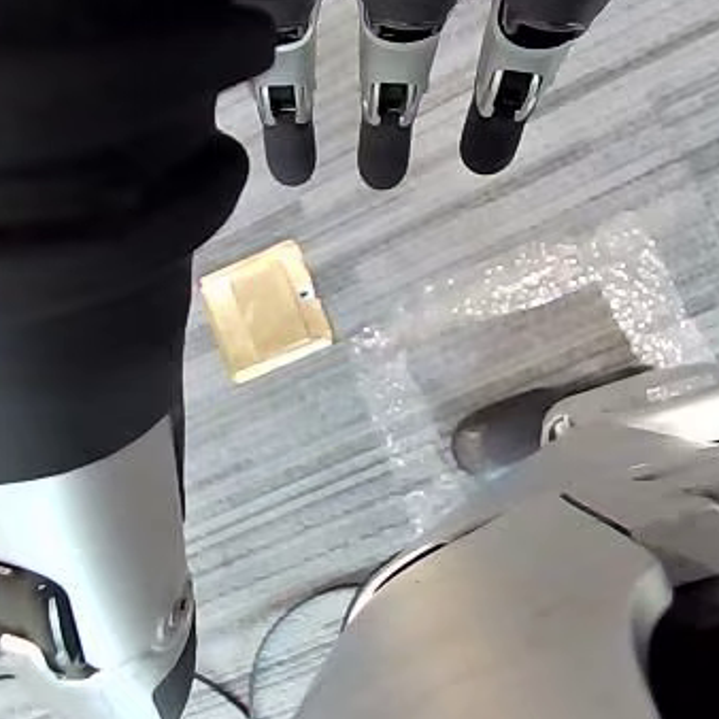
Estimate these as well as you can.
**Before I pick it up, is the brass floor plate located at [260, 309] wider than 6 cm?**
yes

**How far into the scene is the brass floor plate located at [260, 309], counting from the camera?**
That's 64.0 cm.

